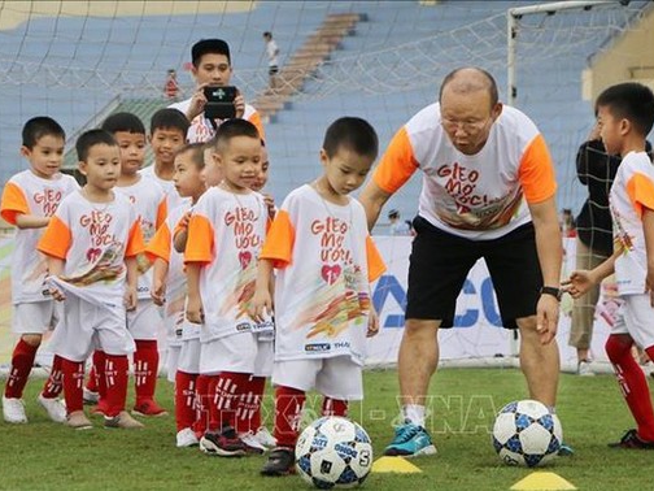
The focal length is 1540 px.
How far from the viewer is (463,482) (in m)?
6.22

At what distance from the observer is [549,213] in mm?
6774

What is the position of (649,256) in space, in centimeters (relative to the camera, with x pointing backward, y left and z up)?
(-704, -148, -5)

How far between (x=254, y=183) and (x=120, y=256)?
1.63m

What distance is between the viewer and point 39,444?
7986 mm

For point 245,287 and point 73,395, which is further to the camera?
point 73,395

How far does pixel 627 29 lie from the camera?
16185mm

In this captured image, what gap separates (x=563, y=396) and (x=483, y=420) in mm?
1403

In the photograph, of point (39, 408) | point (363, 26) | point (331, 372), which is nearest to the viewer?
point (331, 372)

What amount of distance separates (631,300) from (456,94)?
151 centimetres

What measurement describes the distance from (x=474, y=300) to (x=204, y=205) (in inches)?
232

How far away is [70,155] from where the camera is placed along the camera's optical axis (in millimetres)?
16531

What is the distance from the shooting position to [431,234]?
7325 mm

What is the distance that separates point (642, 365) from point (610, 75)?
1111 centimetres

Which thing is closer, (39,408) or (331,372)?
(331,372)

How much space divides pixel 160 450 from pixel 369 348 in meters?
5.25

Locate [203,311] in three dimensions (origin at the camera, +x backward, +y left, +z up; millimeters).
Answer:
(-7284, 587, -310)

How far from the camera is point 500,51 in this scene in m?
15.9

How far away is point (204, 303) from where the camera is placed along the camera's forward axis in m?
7.28

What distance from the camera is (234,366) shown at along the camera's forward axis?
7.17 metres

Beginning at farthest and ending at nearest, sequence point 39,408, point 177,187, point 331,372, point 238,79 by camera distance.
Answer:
point 238,79 > point 39,408 > point 177,187 > point 331,372

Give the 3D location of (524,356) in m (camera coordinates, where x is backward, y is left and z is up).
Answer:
(-7.28, -0.94, -0.53)

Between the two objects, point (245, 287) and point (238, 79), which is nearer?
point (245, 287)
